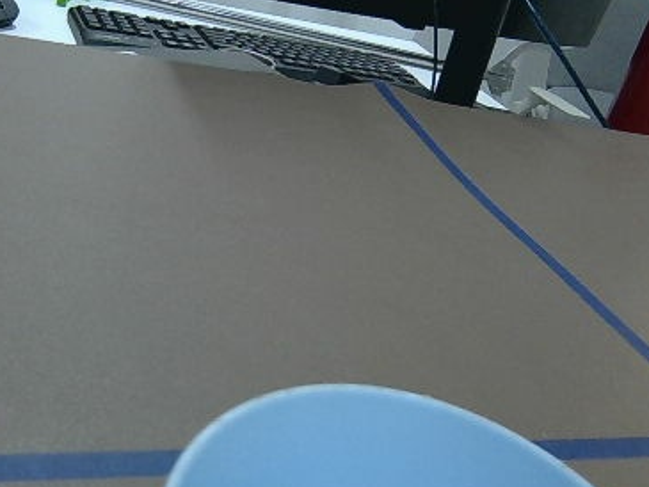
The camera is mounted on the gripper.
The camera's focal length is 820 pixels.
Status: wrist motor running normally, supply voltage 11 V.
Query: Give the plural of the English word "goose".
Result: The plural of "goose" is "geese".
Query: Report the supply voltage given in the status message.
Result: The supply voltage is 11 V.
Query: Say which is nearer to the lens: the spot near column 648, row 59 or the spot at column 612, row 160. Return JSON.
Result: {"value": "spot at column 612, row 160"}
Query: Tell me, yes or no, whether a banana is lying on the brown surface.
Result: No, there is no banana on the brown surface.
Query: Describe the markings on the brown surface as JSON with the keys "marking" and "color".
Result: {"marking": "straight stripes", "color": "blue"}
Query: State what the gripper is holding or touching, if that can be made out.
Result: No gripper fingers are in view, so it's unclear whether the smooth light blue object at the bottom edge is being held.
